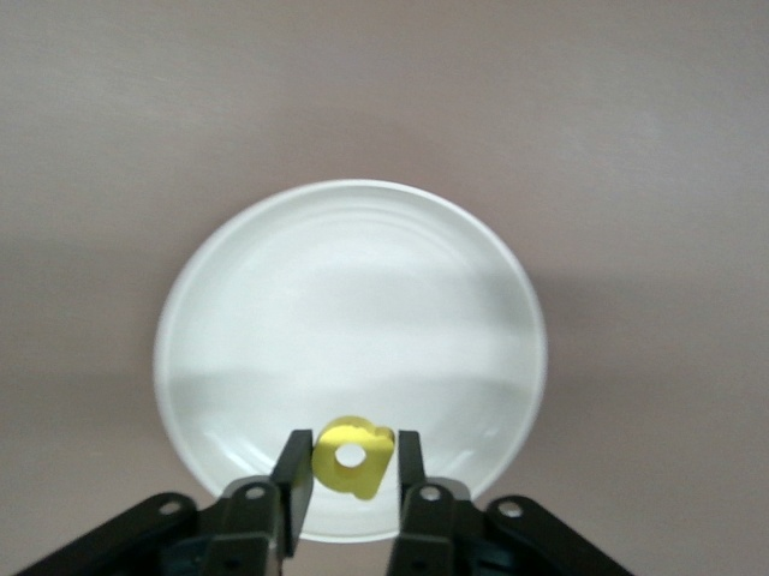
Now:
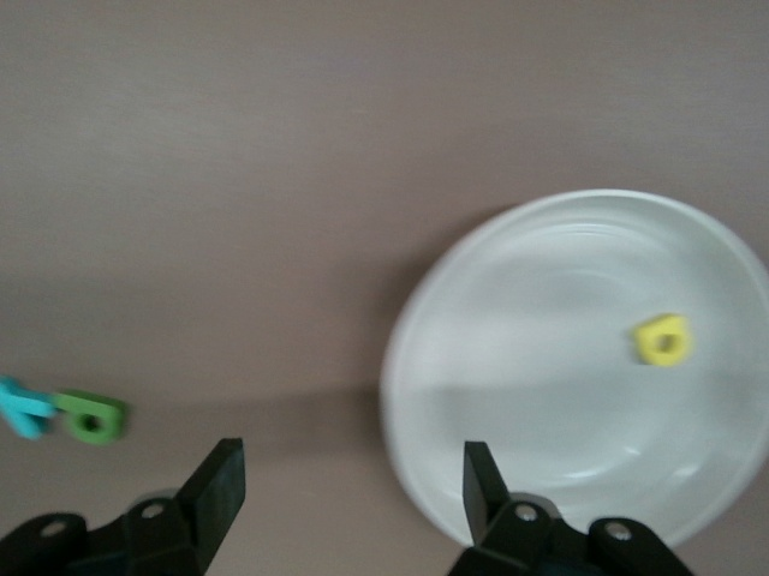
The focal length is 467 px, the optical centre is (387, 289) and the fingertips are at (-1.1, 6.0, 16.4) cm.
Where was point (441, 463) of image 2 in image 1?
[218, 434]
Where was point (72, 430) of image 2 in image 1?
out of view
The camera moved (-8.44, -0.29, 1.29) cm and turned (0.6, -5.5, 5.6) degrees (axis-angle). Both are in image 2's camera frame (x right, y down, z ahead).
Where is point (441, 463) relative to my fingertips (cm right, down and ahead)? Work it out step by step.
In image 1: (218, 434)
Lens distortion: small
Without the rotation = (218, 434) rotated by (-0.6, 5.5, -5.6) degrees = (281, 449)
Shift in x = 281 - 441 = -160 px
Pixels from centre = 281 - 387 = -106 px
Depth = (focal length · move right - pixels from centre · move ahead) / shift = (467 · (-8.44) - (-106) · 1.29) / (-160) = (-3941.48 - (-136.74)) / (-160) = -3804.74 / (-160) = 23.8 cm
Right of the camera = (x - centre x) · depth / focal length = (441 - 387) · 23.8 / 467 = 2.8 cm
Down from the camera = (y - centre y) · depth / focal length = (463 - 289) · 23.8 / 467 = 8.9 cm
Offset = (right, down, depth) - fingertips = (2.8, 8.9, 23.8) - (-1.1, 6.0, 16.4) = (3.9, 2.9, 7.4) cm
Is that point where the fingertips would close? no
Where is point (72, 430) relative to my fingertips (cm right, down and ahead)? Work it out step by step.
In image 1: out of view, so can't triangulate
Depth by eye ≈ 24.0 cm
Right of the camera ≈ -16.4 cm
Down from the camera ≈ 7.3 cm
Offset = (right, down, depth) - fingertips = (-16.4, 7.3, 24.0) - (-1.1, 6.0, 16.4) = (-15.3, 1.3, 7.6) cm
Is that point where the fingertips would close? no
